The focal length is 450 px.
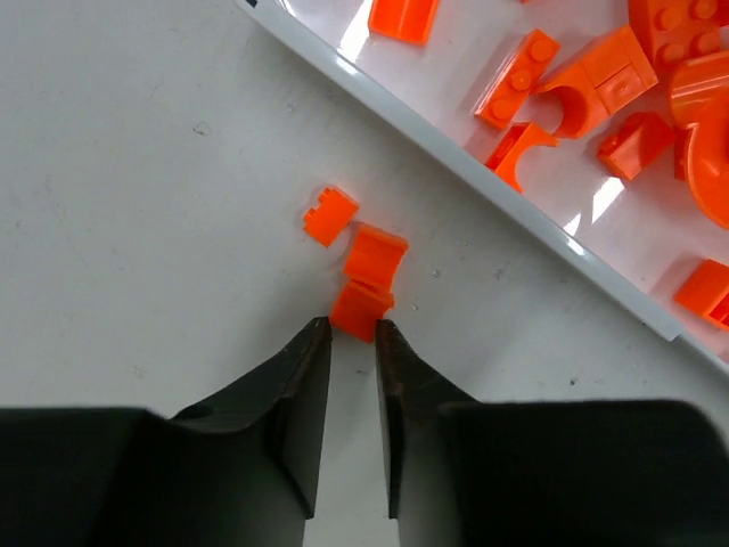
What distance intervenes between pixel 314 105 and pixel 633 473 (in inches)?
4.84

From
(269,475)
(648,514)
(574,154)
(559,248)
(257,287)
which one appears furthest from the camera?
(257,287)

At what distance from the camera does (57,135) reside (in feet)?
0.444

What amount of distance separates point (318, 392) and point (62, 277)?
104 mm

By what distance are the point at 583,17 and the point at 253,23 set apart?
0.292 feet

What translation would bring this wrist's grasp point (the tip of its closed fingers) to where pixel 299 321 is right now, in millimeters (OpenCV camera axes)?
(-17, -2, 1)

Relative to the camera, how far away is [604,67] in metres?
0.106

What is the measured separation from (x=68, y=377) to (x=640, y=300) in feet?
0.606

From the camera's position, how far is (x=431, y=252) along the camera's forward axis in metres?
0.142

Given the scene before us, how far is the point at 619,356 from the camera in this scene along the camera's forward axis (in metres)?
0.150

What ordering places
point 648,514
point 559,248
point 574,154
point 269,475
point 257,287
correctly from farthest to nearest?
point 257,287, point 574,154, point 559,248, point 269,475, point 648,514

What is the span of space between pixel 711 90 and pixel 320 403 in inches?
4.85

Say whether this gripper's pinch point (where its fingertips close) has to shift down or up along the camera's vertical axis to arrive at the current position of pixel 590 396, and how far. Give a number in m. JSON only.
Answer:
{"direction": "down", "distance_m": 0.024}

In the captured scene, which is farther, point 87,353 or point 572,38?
point 87,353

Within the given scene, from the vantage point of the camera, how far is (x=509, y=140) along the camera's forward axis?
11.9cm

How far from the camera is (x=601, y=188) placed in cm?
12.9

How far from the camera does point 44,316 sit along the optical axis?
0.507ft

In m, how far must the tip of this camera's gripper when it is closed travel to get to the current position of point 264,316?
0.029

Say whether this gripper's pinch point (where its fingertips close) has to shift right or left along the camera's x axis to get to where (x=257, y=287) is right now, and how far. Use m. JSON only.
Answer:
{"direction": "left", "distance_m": 0.031}

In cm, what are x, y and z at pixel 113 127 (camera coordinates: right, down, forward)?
(-7.7, -4.6, 13.4)

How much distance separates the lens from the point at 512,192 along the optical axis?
0.306 feet

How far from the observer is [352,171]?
5.31 inches

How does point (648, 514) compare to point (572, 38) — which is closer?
point (648, 514)

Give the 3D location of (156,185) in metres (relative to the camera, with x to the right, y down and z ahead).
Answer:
(-0.066, -0.030, 0.139)

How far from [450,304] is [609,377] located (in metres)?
0.062

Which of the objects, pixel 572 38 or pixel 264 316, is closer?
pixel 572 38

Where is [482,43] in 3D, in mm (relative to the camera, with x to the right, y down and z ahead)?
(31, -63, 118)
